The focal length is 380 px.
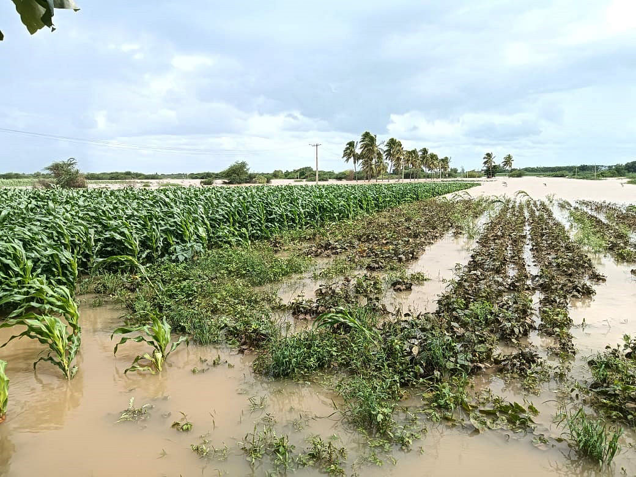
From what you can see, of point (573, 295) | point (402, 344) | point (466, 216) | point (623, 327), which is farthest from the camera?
point (466, 216)

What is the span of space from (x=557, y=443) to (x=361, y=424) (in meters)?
1.48

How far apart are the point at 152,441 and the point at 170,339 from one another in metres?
1.92

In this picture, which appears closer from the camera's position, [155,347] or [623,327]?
[155,347]

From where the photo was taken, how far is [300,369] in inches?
156

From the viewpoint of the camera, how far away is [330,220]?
55.2 ft

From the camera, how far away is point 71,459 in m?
2.79

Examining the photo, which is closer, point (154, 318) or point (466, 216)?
point (154, 318)

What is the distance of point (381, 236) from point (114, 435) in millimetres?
10018

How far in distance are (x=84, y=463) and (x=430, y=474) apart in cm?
247

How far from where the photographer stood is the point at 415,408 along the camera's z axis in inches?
133

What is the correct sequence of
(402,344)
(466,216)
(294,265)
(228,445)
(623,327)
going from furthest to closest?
(466,216)
(294,265)
(623,327)
(402,344)
(228,445)

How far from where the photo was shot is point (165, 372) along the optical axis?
13.4ft

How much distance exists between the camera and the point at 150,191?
47.5ft

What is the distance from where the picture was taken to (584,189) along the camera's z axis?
4822cm

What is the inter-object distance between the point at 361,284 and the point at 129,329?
3.71 metres

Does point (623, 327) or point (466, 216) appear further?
point (466, 216)

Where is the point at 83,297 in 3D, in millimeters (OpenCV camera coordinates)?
(-4005, 1008, 6523)

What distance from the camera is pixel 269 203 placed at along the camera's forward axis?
1329cm

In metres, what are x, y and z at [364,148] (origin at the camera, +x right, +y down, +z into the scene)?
(9.51, -18.58, 78.69)

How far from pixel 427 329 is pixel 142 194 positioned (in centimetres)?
1192

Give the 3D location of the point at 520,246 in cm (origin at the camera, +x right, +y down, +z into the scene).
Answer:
(572, 23, 1077)

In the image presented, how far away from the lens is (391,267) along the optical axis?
8.47m
